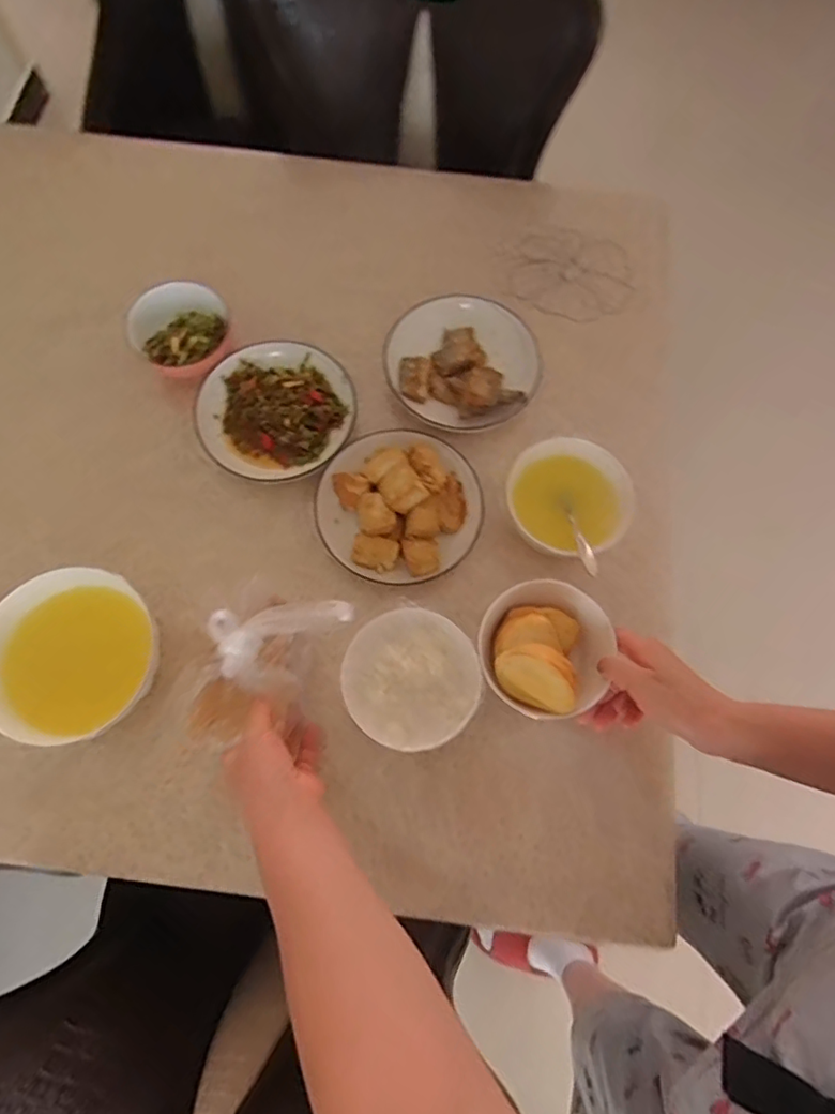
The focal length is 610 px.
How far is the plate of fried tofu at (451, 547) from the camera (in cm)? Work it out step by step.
Edge pixels: (314, 507), (484, 507)
True size ≈ 18.1 cm
Apparent size = 484 - 314 = 170 px
Depth = focal length × true size / apparent size = 610 × 18.1 / 170 = 64.9 cm
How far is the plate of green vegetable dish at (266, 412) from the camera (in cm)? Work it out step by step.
Edge pixels: (194, 412), (356, 412)
True size ≈ 18.5 cm
Apparent size = 356 - 194 = 162 px
Depth = focal length × true size / apparent size = 610 × 18.5 / 162 = 69.7 cm
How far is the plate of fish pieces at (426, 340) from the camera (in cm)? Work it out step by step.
Edge pixels: (383, 364), (541, 364)
True size ≈ 18.5 cm
Apparent size = 541 - 383 = 158 px
Depth = focal length × true size / apparent size = 610 × 18.5 / 158 = 71.4 cm
